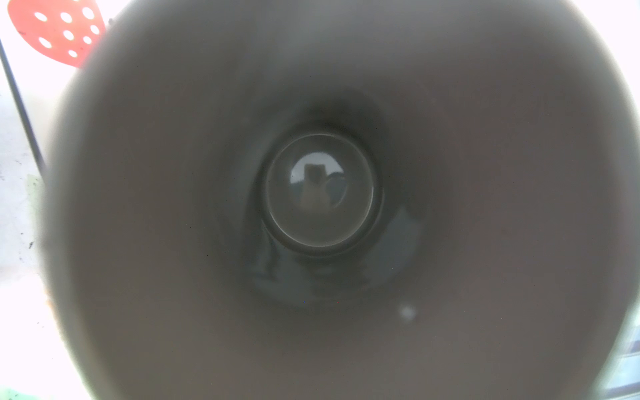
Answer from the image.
Is the spot at pixel (79, 19) at less than 6.2 centimetres from the camera? (Y/N)
=> N
What's the depth of the spot at pixel (73, 250) in this frame?
=> Around 4.2 centimetres
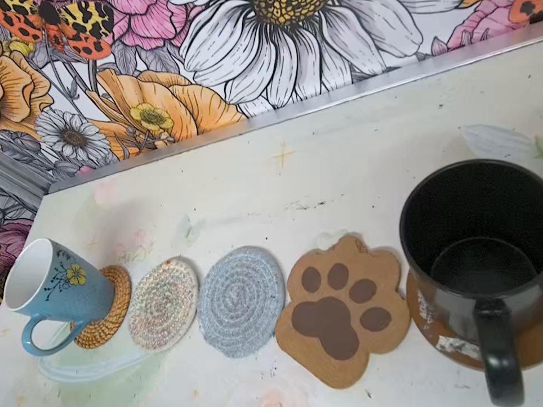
Is the spot at pixel (531, 52) at less than 72 centimetres from the camera? (Y/N)
=> Y
What's the depth of the spot at pixel (164, 39) in this frame?
=> Around 46.1 centimetres
